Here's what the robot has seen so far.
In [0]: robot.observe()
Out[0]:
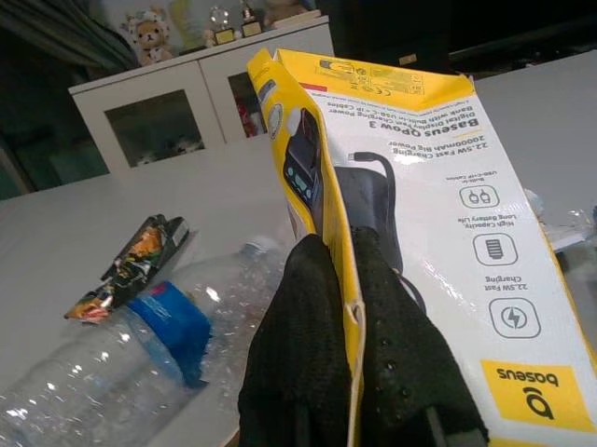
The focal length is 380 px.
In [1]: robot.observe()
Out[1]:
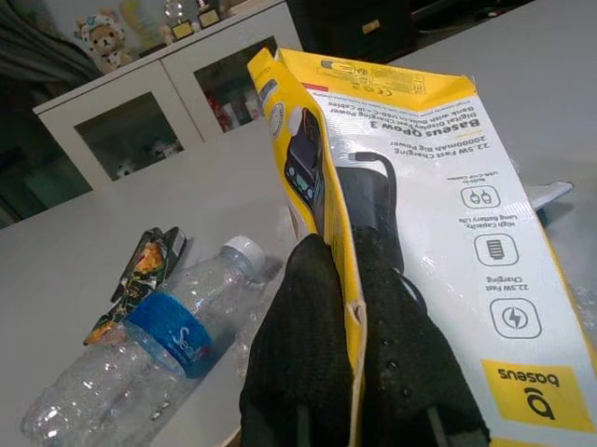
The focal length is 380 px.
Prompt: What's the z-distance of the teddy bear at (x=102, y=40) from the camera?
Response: 1169 millimeters

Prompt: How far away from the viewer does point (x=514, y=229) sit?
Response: 121 millimeters

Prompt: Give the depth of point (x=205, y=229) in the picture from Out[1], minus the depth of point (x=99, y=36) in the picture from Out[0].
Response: -857 millimeters

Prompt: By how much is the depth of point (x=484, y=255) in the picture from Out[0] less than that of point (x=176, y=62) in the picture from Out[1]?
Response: 888 millimeters

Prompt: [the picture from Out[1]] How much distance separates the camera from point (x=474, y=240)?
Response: 122 millimeters

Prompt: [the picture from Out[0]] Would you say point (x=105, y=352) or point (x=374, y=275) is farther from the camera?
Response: Point (x=105, y=352)

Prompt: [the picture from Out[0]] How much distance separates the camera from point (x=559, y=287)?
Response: 104 millimeters

